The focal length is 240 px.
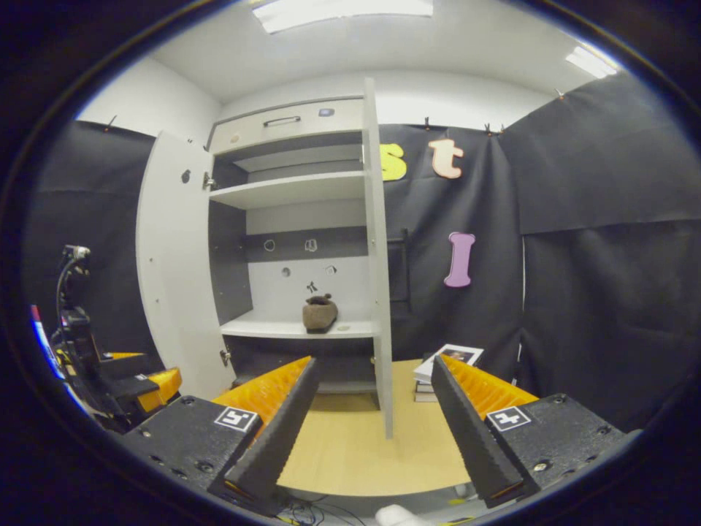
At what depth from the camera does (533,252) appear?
3.123 feet

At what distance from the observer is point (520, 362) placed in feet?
3.252

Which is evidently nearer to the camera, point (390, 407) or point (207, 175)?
point (390, 407)

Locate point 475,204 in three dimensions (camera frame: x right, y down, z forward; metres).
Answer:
(0.661, -0.366, 1.075)

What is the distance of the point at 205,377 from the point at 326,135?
32.59 inches

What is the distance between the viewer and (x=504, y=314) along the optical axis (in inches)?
41.16

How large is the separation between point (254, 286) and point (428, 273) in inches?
31.66

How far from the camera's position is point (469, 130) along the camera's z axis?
110.1 cm

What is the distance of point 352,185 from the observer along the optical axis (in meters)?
0.658

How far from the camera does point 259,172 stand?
82.7cm

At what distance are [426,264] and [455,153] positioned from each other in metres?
0.758

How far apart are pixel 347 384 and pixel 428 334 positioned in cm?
60.4

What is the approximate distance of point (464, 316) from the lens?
3.518ft

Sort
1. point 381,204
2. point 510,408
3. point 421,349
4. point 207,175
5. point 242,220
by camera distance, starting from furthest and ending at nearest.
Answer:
point 421,349 > point 242,220 > point 207,175 > point 381,204 > point 510,408

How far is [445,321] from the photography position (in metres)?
1.081

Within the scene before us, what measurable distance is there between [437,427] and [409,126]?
1.599m

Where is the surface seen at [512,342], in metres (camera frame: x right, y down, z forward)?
(0.941, 0.533, 1.031)

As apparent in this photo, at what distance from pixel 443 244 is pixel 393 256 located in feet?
0.877

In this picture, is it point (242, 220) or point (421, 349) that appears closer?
point (242, 220)

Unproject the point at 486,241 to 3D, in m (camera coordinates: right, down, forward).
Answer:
(0.720, -0.135, 1.071)

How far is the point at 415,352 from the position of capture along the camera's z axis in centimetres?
108.7

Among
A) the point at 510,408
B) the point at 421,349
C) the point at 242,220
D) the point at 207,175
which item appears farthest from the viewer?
the point at 421,349
